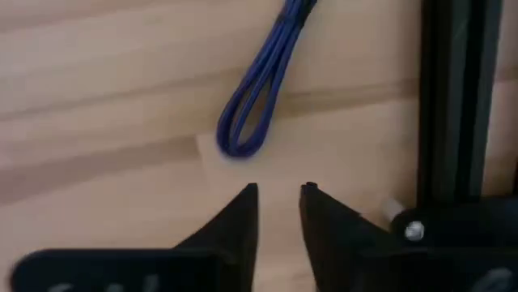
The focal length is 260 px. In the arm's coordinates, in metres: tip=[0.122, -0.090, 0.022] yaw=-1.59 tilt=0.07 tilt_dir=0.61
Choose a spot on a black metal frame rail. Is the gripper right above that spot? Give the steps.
Black metal frame rail: pixel (453, 96)
Spot straight below the gripper: (278, 156)
Offset right in the image ≈ 0.084 m
Offset up in the image ≈ 0.036 m
Image right, in the arm's axes = (cos(yaw), sin(yaw)) = (cos(-1.59), sin(-1.59)) = (-0.019, -1.000)
Image up, in the arm's axes = (-sin(yaw), cos(yaw)) = (1.000, -0.019)
Move = offset right × image right + offset up × image up = 0.084 × (-0.019, -1.000) + 0.036 × (1.000, -0.019) = (0.034, -0.085) m
Goal = tip + move = (0.122, -0.090) + (0.034, -0.085) = (0.156, -0.175) m
Distance to move = √(0.034² + (-0.085)²) = 0.092 m
Lined up (within 0.02 m)? 0.092 ≥ 0.02, so no
